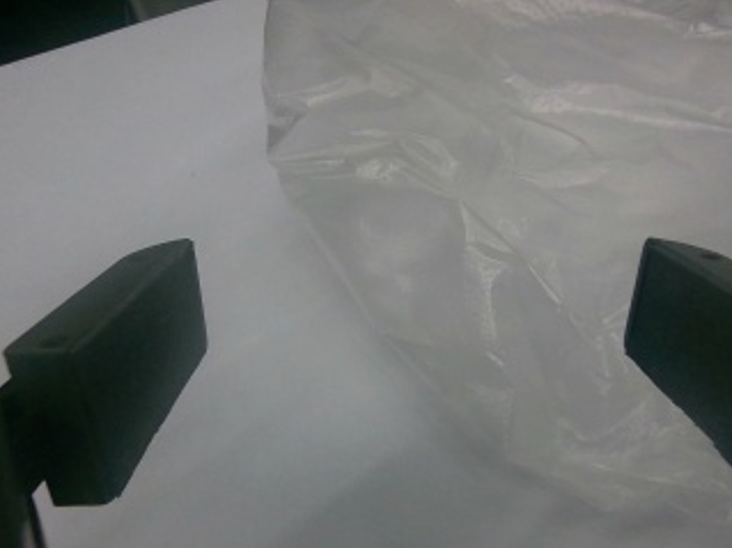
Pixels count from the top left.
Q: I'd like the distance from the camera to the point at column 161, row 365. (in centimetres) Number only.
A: 8.4
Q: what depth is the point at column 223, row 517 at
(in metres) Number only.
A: 0.127
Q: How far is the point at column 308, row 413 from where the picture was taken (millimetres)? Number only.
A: 144
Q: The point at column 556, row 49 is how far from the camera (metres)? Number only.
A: 0.106
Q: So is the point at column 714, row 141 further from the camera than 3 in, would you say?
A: yes
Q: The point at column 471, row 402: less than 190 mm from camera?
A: yes
